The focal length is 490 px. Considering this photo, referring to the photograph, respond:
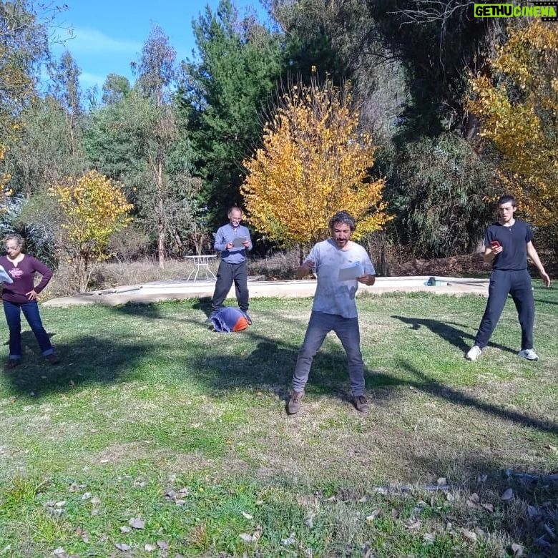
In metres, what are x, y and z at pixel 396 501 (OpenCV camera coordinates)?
(0.73, 1.38, 3.02)

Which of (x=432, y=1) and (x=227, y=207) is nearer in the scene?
(x=432, y=1)

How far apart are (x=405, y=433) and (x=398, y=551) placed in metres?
1.47

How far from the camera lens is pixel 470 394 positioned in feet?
15.9

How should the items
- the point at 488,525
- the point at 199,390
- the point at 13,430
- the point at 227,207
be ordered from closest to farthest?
the point at 488,525 < the point at 13,430 < the point at 199,390 < the point at 227,207

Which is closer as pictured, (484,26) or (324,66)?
(484,26)

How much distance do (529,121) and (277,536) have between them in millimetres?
13113

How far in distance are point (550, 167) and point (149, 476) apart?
13016 millimetres

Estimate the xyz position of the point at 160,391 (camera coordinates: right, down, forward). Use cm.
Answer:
(-124, 118, 512)

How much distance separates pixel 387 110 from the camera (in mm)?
24094

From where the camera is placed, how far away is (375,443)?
3865 millimetres

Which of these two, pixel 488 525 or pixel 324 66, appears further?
pixel 324 66

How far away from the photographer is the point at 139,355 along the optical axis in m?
6.41

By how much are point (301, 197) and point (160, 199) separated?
1478cm

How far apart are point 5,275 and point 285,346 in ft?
11.8

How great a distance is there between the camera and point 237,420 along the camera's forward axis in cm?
437

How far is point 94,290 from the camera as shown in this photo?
15203 millimetres

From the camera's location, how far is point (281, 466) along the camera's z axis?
3549mm

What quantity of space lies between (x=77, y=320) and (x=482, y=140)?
53.8 feet

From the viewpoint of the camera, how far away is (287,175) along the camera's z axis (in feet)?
45.3

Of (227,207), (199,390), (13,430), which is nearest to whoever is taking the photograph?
(13,430)

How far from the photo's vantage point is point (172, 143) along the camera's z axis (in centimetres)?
2706

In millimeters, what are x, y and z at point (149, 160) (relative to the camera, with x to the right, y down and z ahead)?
(-7225, -6588, 27125)
